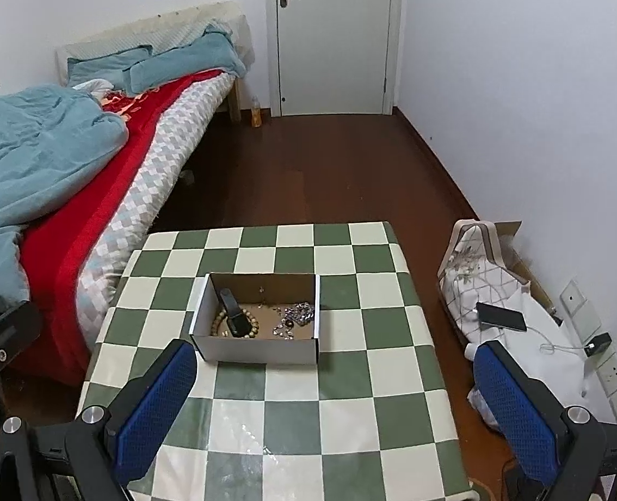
- the dark phone seen at <501, 316> z-depth: 79cm
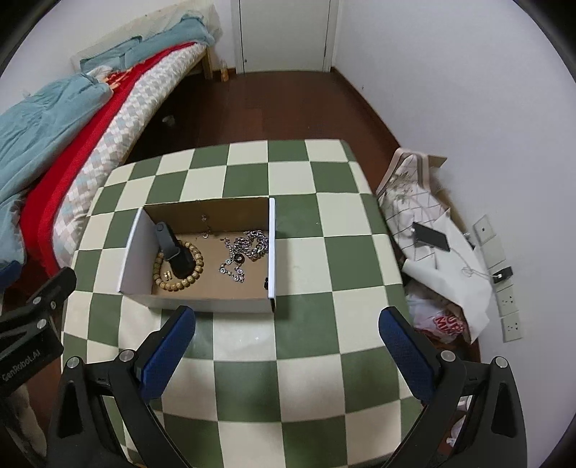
- the green-and-cream checkered table seen at <309, 334> z-depth: 25cm
